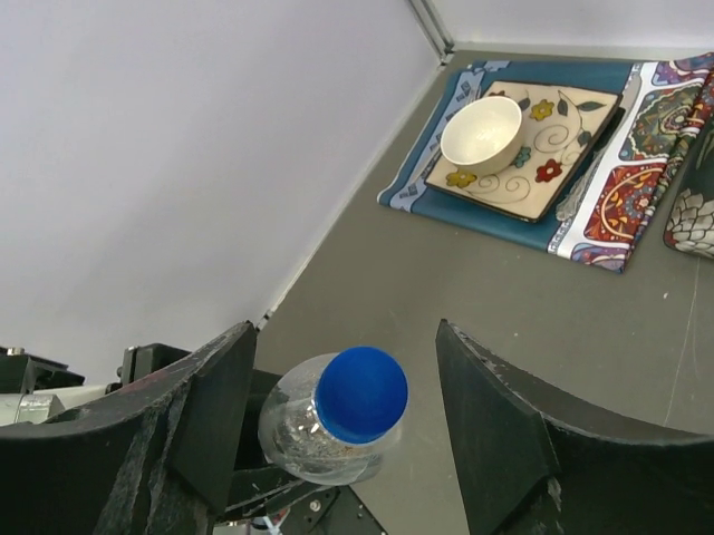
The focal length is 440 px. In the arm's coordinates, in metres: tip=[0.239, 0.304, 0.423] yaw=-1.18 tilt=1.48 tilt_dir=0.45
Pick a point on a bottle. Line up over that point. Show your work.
Bottle: at (330, 417)
Spot straight below the gripper: (577, 480)
Error right in the picture: about -0.006 m
Error up in the picture: about -0.029 m (measured in the arm's xy plane; from this camera angle, the point appears above the landing spot)
Picture right, in the arm's axes = (cos(yaw), sin(yaw)) = (cos(-1.18), sin(-1.18)) = (0.381, -0.925)
Picture up, in the arm's axes = (-sin(yaw), cos(yaw)) = (0.925, 0.381)
Move = error right * picture right + error up * picture up = -0.006 * (0.381, -0.925) + (-0.029) * (0.925, 0.381) = (-0.029, -0.005) m
Target = tip + move = (0.239, 0.304) + (-0.029, -0.005) = (0.210, 0.299) m
Distance to move = sqrt((-0.029)^2 + (-0.005)^2) = 0.029 m
Lined up before moving (within 0.02 m)? 0.029 >= 0.02, so no
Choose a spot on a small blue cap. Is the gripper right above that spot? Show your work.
Small blue cap: at (363, 390)
Spot straight below the gripper: (577, 480)
Error right in the picture: about 0.003 m
Error up in the picture: about -0.021 m (measured in the arm's xy plane; from this camera angle, the point appears above the landing spot)
Picture right, in the arm's axes = (cos(yaw), sin(yaw)) = (cos(-1.18), sin(-1.18)) = (0.381, -0.925)
Picture up, in the arm's axes = (-sin(yaw), cos(yaw)) = (0.925, 0.381)
Move = error right * picture right + error up * picture up = 0.003 * (0.381, -0.925) + (-0.021) * (0.925, 0.381) = (-0.018, -0.011) m
Target = tip + move = (0.239, 0.304) + (-0.018, -0.011) = (0.221, 0.293) m
Distance to move = sqrt((-0.018)^2 + (-0.011)^2) = 0.021 m
Lined up (within 0.02 m)? 0.021 >= 0.02, so no
